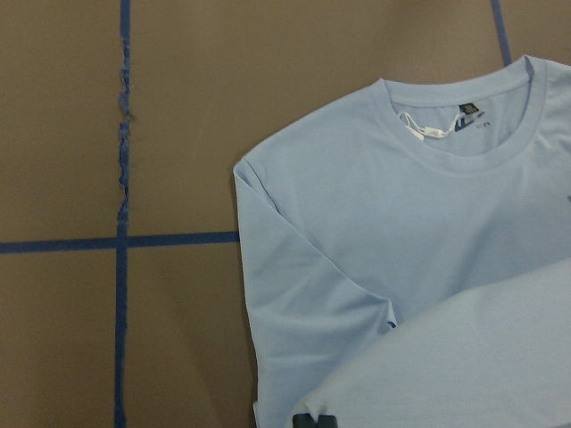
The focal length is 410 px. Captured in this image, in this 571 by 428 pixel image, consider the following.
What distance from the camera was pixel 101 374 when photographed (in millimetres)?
352

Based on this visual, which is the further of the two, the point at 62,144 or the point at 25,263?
the point at 62,144

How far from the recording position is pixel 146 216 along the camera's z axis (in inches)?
15.06

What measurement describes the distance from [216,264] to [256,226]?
50 millimetres

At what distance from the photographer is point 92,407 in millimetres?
347

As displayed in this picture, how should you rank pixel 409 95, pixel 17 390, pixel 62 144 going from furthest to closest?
pixel 409 95 > pixel 62 144 > pixel 17 390

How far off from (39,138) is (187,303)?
21.1 centimetres

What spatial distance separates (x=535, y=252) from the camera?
39.7cm

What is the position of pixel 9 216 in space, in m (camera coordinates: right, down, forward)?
(-0.250, 0.000, 0.374)

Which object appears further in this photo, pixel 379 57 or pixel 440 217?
pixel 379 57

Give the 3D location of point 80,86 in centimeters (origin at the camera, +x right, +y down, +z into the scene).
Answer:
(-20.0, -12.7, 40.4)

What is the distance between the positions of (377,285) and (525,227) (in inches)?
6.24

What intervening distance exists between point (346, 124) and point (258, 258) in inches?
6.26

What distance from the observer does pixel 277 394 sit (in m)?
0.355

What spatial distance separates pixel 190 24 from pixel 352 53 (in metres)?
0.170

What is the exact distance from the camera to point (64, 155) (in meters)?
0.389

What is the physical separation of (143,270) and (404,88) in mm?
312

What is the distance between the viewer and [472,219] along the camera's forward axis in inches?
15.69

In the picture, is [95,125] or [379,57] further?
[379,57]

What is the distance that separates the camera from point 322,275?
38.0 centimetres

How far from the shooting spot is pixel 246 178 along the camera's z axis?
39.4cm

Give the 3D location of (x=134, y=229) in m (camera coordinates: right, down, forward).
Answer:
(-0.138, 0.012, 0.379)

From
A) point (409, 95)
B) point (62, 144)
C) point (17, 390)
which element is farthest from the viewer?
point (409, 95)
